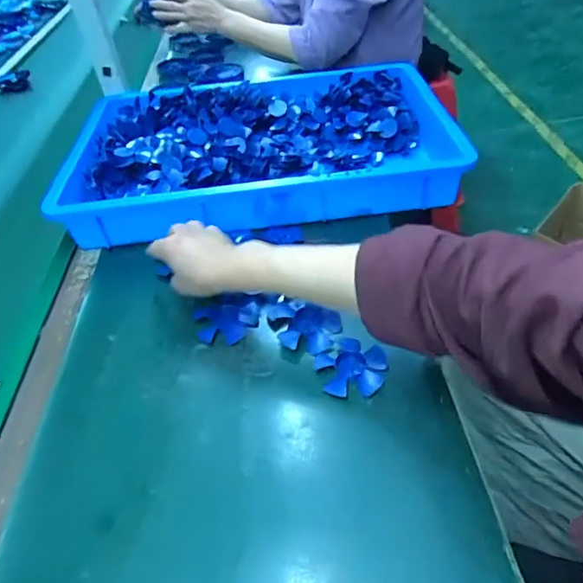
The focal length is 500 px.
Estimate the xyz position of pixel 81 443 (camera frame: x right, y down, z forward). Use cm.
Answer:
(-19.6, 14.2, 47.3)

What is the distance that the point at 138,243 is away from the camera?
68.2cm

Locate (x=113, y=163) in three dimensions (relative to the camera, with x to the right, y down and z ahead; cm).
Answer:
(-26.8, -19.3, 74.5)

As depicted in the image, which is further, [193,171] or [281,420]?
[193,171]

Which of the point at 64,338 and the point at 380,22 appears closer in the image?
the point at 64,338

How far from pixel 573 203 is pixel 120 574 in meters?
1.36

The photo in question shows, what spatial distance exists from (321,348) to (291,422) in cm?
8.9

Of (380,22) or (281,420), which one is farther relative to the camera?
(380,22)

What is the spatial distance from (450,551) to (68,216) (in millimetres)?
558

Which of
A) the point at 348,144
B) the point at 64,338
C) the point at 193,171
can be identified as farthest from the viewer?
the point at 348,144

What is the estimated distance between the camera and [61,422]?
0.49 meters

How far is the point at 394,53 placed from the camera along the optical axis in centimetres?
119.3

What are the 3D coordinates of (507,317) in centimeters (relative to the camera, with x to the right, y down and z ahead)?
(13.9, 1.7, 31.9)

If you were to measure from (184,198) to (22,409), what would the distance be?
298mm

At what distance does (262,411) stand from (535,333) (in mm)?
272

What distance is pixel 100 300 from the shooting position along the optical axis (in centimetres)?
61.5

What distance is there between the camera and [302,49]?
107.5 cm

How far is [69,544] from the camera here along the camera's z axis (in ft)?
1.34

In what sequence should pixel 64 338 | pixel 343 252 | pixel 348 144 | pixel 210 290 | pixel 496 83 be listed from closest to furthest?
1. pixel 343 252
2. pixel 210 290
3. pixel 64 338
4. pixel 348 144
5. pixel 496 83

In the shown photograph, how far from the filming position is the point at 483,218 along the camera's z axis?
1.83 meters

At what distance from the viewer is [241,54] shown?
1.18 meters

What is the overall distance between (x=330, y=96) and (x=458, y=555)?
73.0cm

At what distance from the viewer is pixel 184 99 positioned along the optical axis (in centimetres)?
80.5
